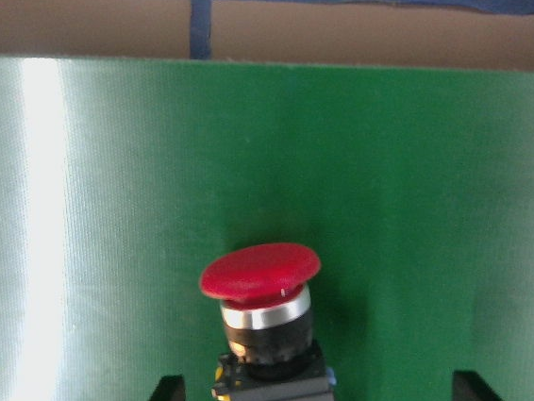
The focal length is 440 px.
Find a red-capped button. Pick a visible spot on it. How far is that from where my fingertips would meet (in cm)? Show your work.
Where the fingertips would meet: pixel (315, 381), depth ≈ 16.0 cm
Red-capped button: pixel (255, 273), depth ≈ 13.4 cm
Ahead = object depth − fingertip depth = 13.4 − 16.0 = -2.6 cm
Right of the fingertips ≈ -2.0 cm
Down from the fingertips ≈ -4.3 cm
Total distance = √(ahead² + right² + down²) = √((-2.6)² + (-2.0)² + (-4.3)²) = 5.4 cm
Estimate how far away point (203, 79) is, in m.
0.149
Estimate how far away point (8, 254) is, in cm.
15.9
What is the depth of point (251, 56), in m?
0.210
